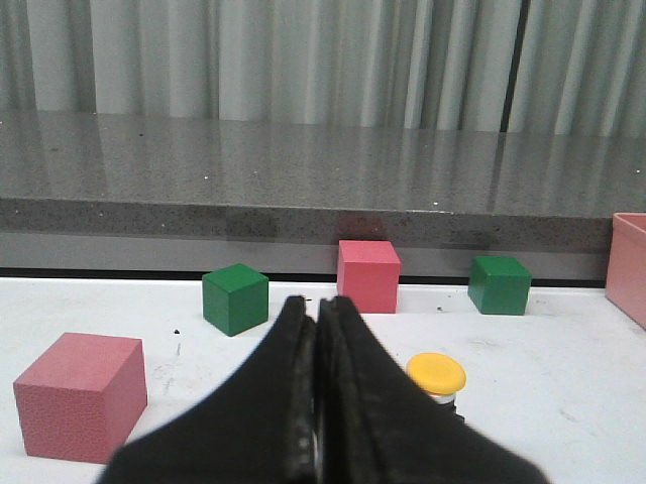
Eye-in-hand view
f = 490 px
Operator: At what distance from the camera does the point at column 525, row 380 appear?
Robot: Approximately 43.8 centimeters
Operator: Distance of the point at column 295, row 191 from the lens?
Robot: Approximately 62.0 centimeters
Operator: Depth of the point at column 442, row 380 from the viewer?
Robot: Approximately 31.4 centimeters
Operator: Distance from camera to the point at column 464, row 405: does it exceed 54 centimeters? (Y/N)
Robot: N
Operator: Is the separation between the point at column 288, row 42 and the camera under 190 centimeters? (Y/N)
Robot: Y
